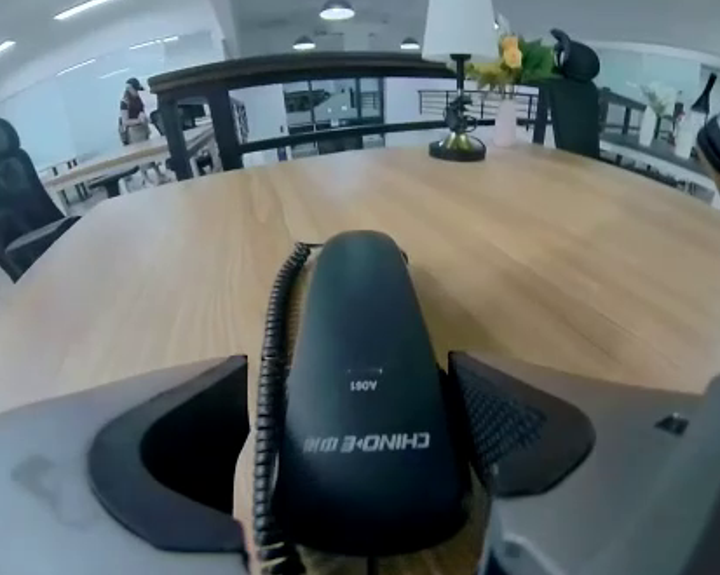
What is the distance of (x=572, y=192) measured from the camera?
0.339 meters

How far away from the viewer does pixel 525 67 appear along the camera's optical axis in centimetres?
42.5

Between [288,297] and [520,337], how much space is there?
0.159 metres

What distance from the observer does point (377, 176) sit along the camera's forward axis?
412 millimetres

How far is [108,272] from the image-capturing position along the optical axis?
223 mm

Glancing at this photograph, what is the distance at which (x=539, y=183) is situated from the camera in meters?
0.367

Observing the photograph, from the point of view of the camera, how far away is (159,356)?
156 mm

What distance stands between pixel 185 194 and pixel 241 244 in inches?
10.62

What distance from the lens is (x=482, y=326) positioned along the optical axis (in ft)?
0.548

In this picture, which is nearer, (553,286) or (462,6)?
(553,286)

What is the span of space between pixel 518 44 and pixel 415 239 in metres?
0.577

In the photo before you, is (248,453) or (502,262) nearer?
(248,453)

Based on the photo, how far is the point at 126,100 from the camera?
6.541ft

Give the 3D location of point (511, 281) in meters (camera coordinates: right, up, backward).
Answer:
(0.121, 0.001, -0.198)

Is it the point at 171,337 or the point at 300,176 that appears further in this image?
the point at 300,176

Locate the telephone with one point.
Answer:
(361, 394)

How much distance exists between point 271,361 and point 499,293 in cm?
16.3

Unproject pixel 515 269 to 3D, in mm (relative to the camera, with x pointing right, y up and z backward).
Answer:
(132, 11, -208)
